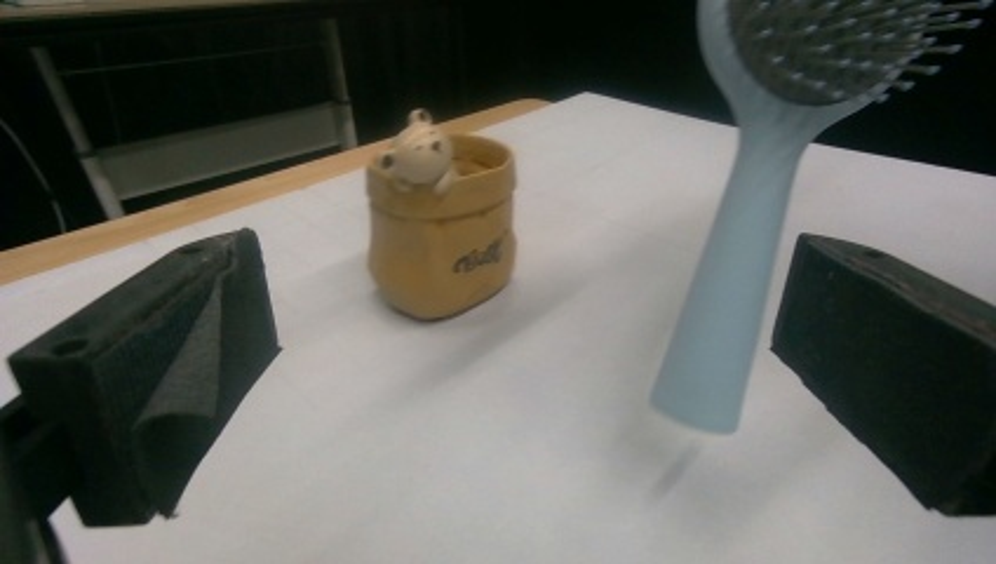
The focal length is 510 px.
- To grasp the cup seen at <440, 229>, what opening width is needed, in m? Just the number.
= 0.074
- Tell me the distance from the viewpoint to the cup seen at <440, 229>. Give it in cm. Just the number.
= 24.5
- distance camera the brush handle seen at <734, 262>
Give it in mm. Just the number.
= 170
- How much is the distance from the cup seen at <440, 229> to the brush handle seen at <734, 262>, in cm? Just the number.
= 13.2
